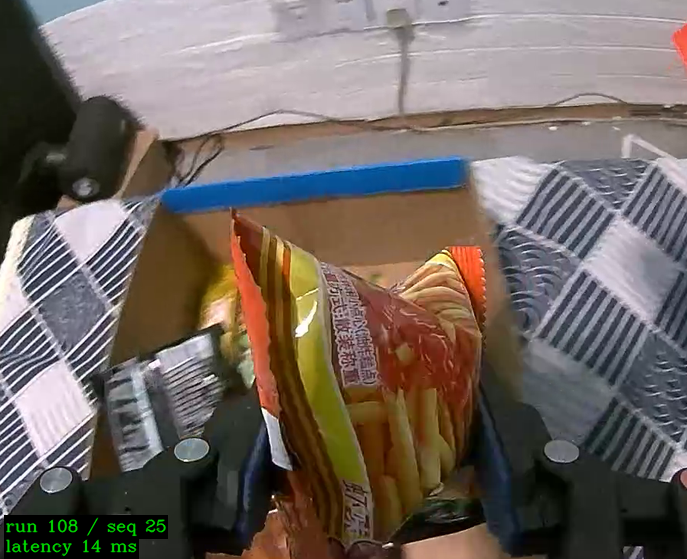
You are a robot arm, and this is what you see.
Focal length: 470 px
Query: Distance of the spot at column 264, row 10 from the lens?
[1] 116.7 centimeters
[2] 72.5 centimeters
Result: 2
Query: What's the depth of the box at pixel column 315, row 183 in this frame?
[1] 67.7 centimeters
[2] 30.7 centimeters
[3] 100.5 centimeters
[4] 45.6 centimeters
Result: 2
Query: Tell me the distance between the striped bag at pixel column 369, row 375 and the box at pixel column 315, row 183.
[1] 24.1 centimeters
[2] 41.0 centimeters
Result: 1
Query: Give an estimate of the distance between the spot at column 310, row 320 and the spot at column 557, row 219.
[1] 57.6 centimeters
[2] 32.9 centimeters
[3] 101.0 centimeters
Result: 2
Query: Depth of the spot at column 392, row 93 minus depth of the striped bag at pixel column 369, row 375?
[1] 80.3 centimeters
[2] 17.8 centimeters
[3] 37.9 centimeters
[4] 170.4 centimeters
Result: 1
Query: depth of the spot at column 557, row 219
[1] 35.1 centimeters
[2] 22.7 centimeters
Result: 1
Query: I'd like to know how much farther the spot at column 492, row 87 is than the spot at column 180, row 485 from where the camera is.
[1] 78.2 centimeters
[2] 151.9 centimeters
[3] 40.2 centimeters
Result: 1
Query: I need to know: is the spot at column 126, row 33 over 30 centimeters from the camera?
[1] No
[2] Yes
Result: 2
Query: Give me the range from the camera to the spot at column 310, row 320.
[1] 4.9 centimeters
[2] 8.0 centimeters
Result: 2
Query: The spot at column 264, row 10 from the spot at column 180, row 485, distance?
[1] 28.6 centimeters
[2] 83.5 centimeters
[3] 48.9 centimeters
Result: 2
